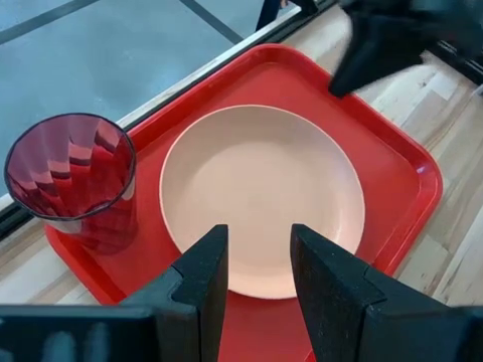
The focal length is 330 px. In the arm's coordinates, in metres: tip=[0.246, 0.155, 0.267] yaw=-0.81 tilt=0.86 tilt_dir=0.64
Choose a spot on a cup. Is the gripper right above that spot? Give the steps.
Cup: pixel (68, 171)
Going straight down, the gripper lands at: (207, 324)
Gap right in the image ≈ -0.137 m
Gap up in the image ≈ 0.115 m
Image right, in the arm's axes = (cos(yaw), sin(yaw)) = (cos(-0.81), sin(-0.81)) = (0.689, -0.724)
Image up, in the arm's axes = (-sin(yaw), cos(yaw)) = (0.724, 0.689)
Move = gap right × image right + gap up × image up = -0.137 × (0.689, -0.724) + 0.115 × (0.724, 0.689) = (-0.011, 0.178) m
New position = tip + move = (0.246, 0.155) + (-0.011, 0.178) = (0.235, 0.333) m
Distance to move = √((-0.011)² + 0.178²) = 0.178 m
Lined up (within 0.02 m)? 0.178 ≥ 0.02, so no
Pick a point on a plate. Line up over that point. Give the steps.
Plate: pixel (259, 176)
Going straight down, the gripper lands at: (207, 324)
Gap right in the image ≈ 0.061 m
Gap up in the image ≈ 0.183 m
Image right, in the arm's axes = (cos(yaw), sin(yaw)) = (cos(-0.81), sin(-0.81)) = (0.689, -0.724)
Image up, in the arm's axes = (-sin(yaw), cos(yaw)) = (0.724, 0.689)
Move = gap right × image right + gap up × image up = 0.061 × (0.689, -0.724) + 0.183 × (0.724, 0.689) = (0.175, 0.082) m
New position = tip + move = (0.246, 0.155) + (0.175, 0.082) = (0.421, 0.237) m
Distance to move = √(0.175² + 0.082²) = 0.193 m
Lined up before moving (within 0.02 m)? 0.193 ≥ 0.02, so no
